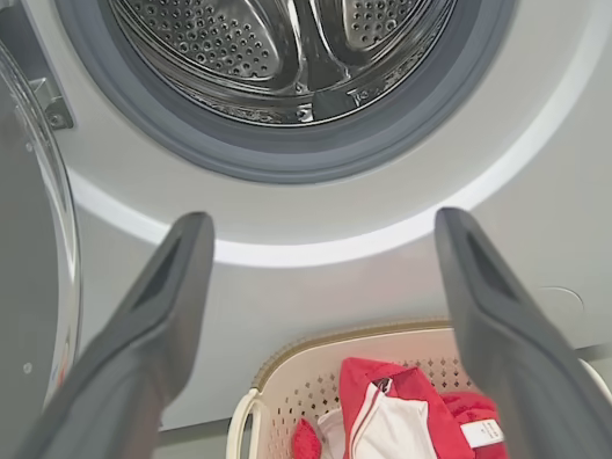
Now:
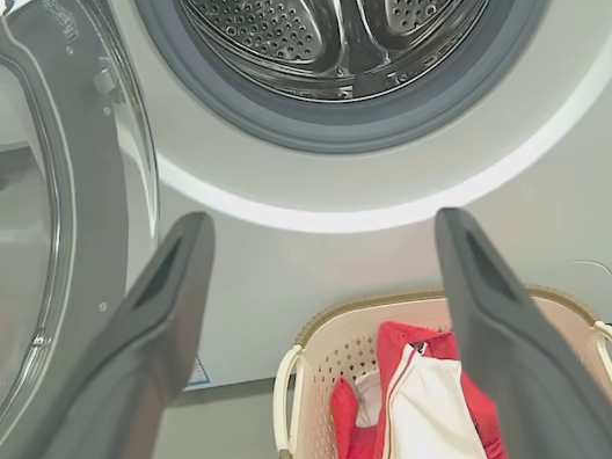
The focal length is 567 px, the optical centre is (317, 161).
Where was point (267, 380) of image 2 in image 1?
[222, 424]
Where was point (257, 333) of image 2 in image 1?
[210, 382]
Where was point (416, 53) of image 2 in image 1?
[377, 69]
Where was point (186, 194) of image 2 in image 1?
[129, 229]
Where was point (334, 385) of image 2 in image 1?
[295, 426]
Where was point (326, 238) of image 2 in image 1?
[283, 271]
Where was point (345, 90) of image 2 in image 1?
[305, 109]
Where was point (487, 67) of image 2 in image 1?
[448, 90]
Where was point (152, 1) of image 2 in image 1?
[85, 23]
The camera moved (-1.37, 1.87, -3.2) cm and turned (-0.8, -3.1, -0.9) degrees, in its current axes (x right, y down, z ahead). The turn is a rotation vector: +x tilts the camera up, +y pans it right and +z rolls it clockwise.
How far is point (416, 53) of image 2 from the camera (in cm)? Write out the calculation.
Same point in image 1: (377, 69)
Lens distortion: small
Without the rotation = (377, 69) rotated by (0.8, 3.1, 0.9) degrees = (410, 61)
Shift in y = 61 - 53 = 8 px, too small to triangulate
Depth ≈ 50.7 cm
